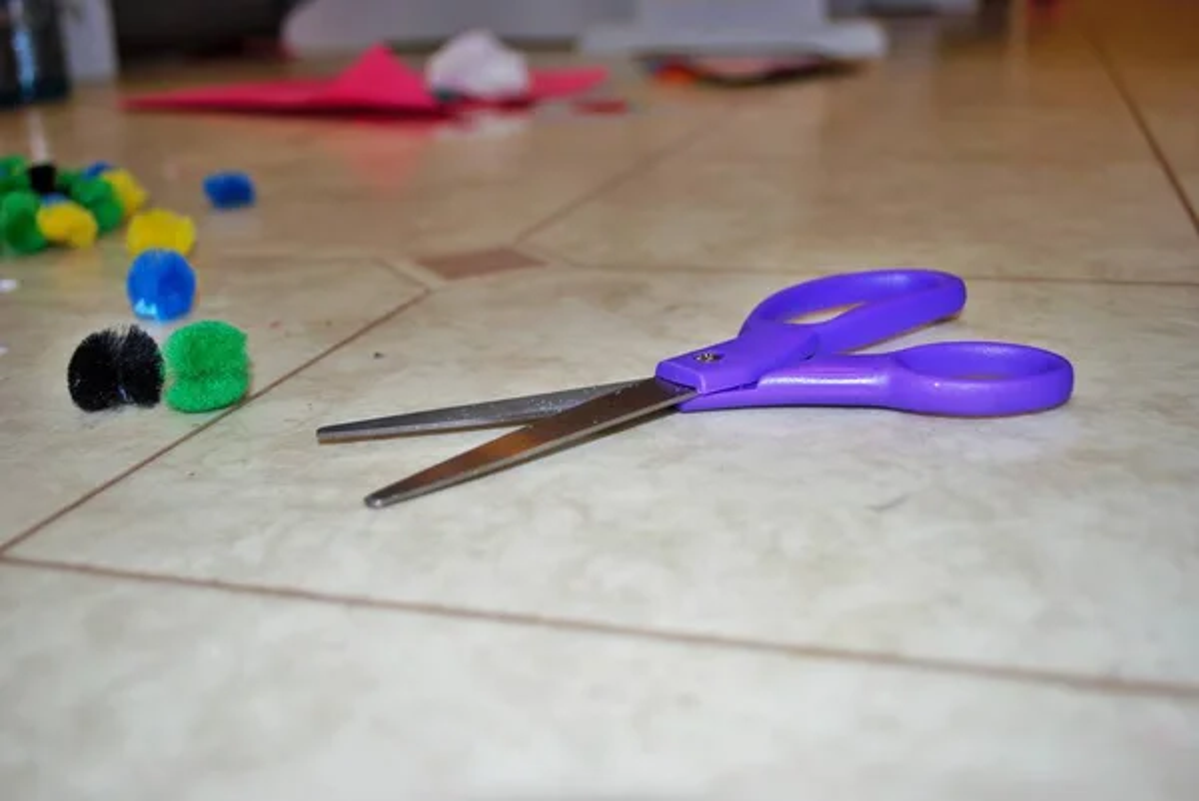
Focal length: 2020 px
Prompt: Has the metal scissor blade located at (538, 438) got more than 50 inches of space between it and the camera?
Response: no

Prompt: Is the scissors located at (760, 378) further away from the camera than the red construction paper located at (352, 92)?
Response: no

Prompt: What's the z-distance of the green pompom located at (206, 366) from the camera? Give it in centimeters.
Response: It's roughly 54.0 centimeters from the lens.

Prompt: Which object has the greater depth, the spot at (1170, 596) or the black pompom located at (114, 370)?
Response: The black pompom located at (114, 370).

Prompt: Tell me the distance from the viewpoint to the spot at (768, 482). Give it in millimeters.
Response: Approximately 486 millimeters.

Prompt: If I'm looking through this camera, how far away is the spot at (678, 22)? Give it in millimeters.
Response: About 1677 millimeters from the camera.

